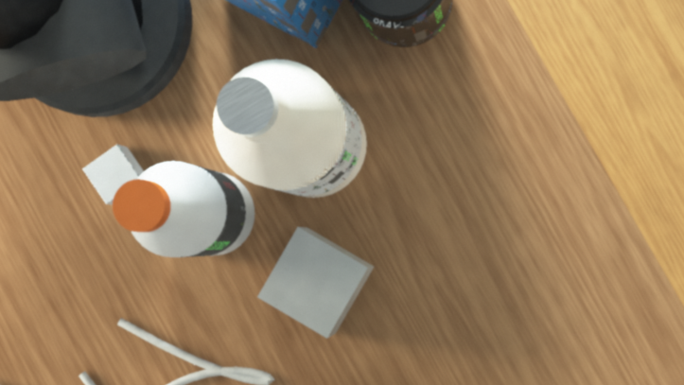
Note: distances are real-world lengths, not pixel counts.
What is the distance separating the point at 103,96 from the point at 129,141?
0.046 meters

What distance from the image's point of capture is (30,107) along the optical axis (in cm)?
109.5

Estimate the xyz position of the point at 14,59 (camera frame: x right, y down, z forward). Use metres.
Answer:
(-0.196, -0.080, 0.901)

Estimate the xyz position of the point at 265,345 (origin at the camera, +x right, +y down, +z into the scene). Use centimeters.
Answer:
(-5.4, 10.9, 107.2)

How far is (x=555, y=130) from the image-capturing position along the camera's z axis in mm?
1057

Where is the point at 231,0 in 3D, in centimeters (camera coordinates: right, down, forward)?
(-7.7, -13.4, 105.3)

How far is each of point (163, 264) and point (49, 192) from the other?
0.099 meters

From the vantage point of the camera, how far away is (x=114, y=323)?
1083 mm

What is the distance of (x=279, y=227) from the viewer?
1.074m

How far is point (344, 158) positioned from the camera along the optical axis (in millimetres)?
951

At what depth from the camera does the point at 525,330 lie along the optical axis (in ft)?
3.459

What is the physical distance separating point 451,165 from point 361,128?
71mm

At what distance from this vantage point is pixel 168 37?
105.1 centimetres

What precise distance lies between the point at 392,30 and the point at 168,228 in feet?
0.681

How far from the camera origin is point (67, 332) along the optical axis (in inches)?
42.76

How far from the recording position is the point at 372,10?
3.115ft

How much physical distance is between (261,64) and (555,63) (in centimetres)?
103.0
